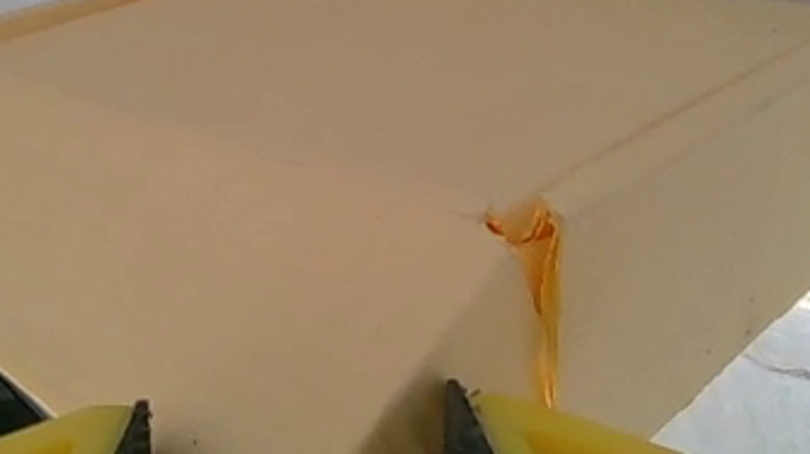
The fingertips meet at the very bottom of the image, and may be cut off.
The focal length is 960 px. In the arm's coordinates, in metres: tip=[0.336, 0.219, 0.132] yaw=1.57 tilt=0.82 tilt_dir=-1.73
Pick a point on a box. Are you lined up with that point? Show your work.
Box: pixel (440, 110)
Where the gripper would land, going straight down: (297, 448)
Offset right in the picture ≈ -0.024 m (as if seen from straight overhead; perspective puts the point's pixel right of the landing spot)
Offset up in the picture ≈ 0.015 m
Picture right, in the arm's axes = (cos(yaw), sin(yaw)) = (cos(1.57), sin(1.57)) = (0.001, 1.000)
Picture up, in the arm's axes = (-sin(yaw), cos(yaw)) = (-1.000, 0.001)
Move = offset right * picture right + offset up * picture up = -0.024 * (0.001, 1.000) + 0.015 * (-1.000, 0.001) = (-0.015, -0.024) m
Target = tip + move = (0.336, 0.219) + (-0.015, -0.024) = (0.321, 0.195) m
Distance to move = sqrt((-0.015)^2 + (-0.024)^2) = 0.028 m
Lined up (within 0.02 m)? 0.028 >= 0.02, so no
